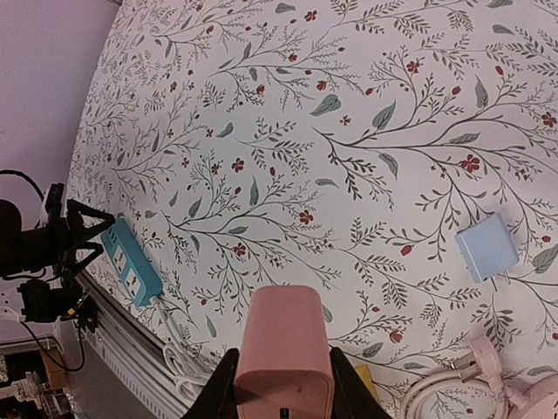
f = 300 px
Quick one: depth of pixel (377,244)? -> 25.5 centimeters
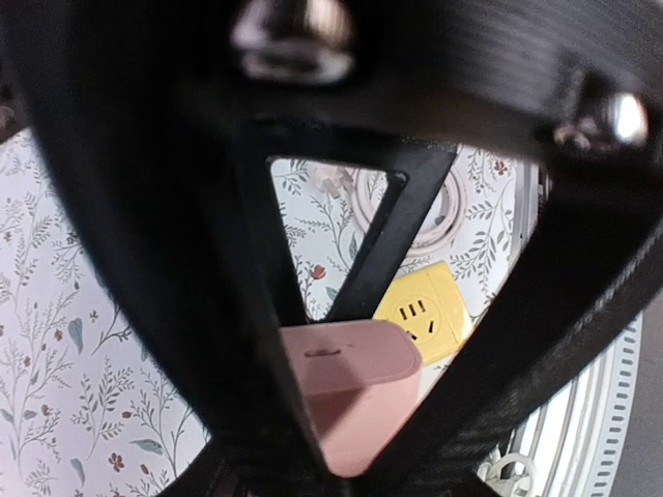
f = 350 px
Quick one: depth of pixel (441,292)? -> 21.3 centimeters
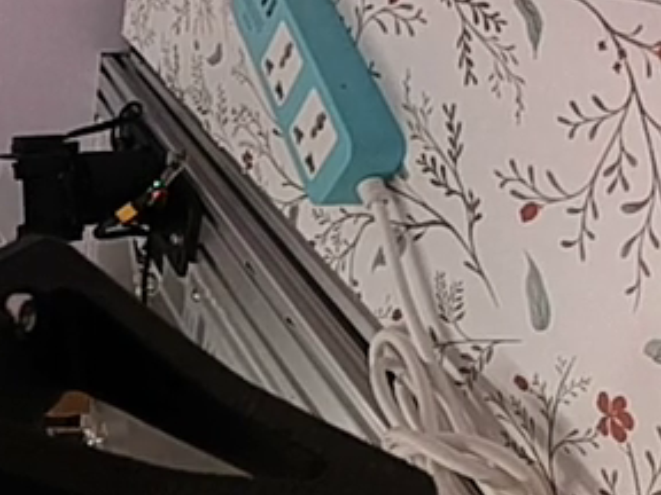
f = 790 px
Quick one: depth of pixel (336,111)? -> 36.3 centimeters
